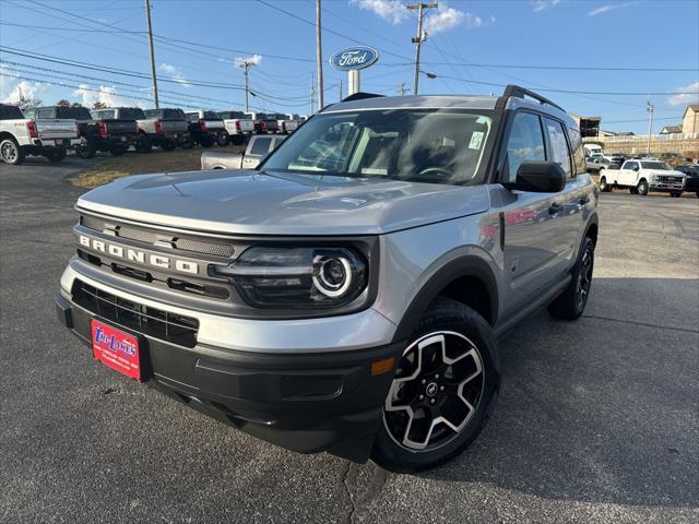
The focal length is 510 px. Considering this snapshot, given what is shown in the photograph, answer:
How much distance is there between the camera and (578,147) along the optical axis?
4938 millimetres

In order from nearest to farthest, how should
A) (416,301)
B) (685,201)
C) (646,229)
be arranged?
(416,301) → (646,229) → (685,201)

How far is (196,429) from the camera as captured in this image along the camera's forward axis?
2.77m

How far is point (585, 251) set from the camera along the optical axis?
489 centimetres

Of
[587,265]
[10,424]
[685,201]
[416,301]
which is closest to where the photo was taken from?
[416,301]

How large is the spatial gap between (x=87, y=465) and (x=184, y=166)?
17835 millimetres

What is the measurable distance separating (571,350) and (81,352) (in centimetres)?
378

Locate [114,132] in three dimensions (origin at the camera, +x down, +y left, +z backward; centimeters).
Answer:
(-525, 954, -2059)

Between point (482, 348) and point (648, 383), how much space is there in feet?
5.84

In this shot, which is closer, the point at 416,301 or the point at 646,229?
the point at 416,301

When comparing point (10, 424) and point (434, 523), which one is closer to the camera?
point (434, 523)

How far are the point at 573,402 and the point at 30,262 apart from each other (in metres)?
6.21

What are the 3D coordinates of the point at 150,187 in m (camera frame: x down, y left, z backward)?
(-0.37, 1.00, -2.54)

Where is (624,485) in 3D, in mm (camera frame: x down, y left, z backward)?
(1069, -1314, -2430)

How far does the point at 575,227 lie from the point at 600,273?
313 cm

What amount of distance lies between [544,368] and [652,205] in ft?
59.0

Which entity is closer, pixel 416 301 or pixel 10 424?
pixel 416 301

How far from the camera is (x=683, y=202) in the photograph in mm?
20984

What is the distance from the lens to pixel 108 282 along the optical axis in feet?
7.59

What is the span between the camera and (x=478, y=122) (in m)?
3.09

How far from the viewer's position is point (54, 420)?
111 inches

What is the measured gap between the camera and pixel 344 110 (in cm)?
378

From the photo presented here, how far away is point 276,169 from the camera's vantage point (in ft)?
11.4
